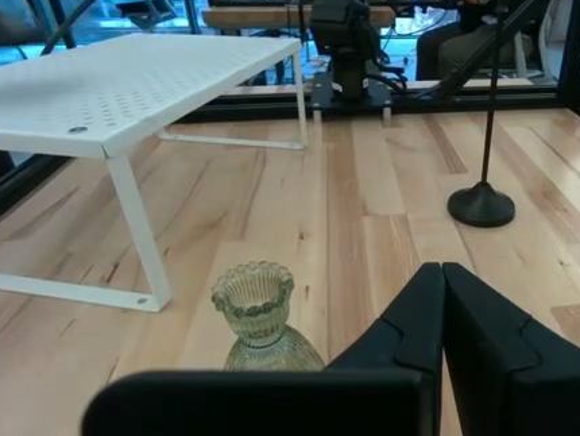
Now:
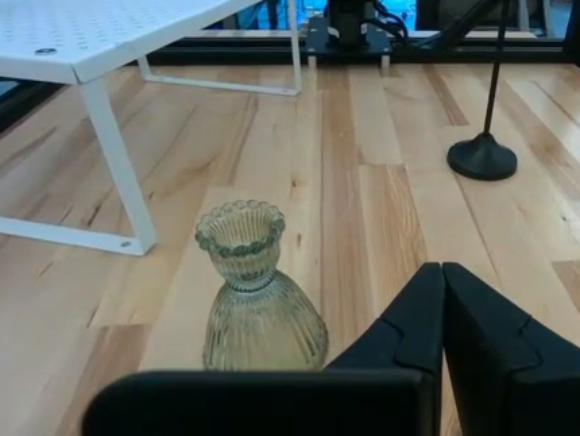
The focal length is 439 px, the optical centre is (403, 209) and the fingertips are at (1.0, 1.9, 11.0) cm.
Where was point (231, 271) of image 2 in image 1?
[244, 330]
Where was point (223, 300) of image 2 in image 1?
[236, 355]
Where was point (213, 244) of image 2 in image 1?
[228, 305]
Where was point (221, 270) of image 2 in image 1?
[235, 328]
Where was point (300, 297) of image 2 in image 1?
[308, 351]
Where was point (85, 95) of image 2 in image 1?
[111, 166]
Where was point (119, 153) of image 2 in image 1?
[140, 216]
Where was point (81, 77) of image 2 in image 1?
[109, 152]
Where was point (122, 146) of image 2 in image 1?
[143, 210]
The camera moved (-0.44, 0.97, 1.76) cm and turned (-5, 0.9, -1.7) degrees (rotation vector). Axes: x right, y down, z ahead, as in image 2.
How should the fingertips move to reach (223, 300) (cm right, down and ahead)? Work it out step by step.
In image 1: (236, 355)
Lens distortion: small, but the point shifts too little to triangulate reliably
Depth by eye ≈ 21.7 cm
Right of the camera = (x - centre x) * depth / focal length = (223 - 403) * 21.7 / 439 = -8.9 cm
Down from the camera = (y - centre y) * depth / focal length = (300 - 209) * 21.7 / 439 = 4.5 cm
From the fingertips = (right, down, depth) - fingertips = (-8.9, 4.5, 21.7) - (1.0, 1.9, 11.0) = (-9.9, 2.6, 10.7) cm
If I closed now, would that point be between the fingertips? no
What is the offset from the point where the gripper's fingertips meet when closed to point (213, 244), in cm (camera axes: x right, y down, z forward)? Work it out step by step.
In image 1: (228, 305)
Lens distortion: small
With the camera's turn undone = (228, 305) rotated by (5, -0.9, 1.7) degrees = (220, 261)
Shift in y = 261 - 244 = 17 px
Pixels from centre = 261 - 209 = 52 px
Depth = (focal length * move down - pixels from centre * move ahead) / shift = (439 * 0.97 - 52 * 1.76) / 17 = (425.83 - 91.52) / 17 = 334.31 / 17 = 19.7 cm
Right of the camera = (x - centre x) * depth / focal length = (213 - 403) * 19.7 / 439 = -8.5 cm
Down from the camera = (y - centre y) * depth / focal length = (244 - 209) * 19.7 / 439 = 1.6 cm
From the fingertips = (right, down, depth) - fingertips = (-8.5, 1.6, 19.7) - (1.0, 1.9, 11.0) = (-9.5, -0.3, 8.7) cm
If I closed now, would that point be between the fingertips? no
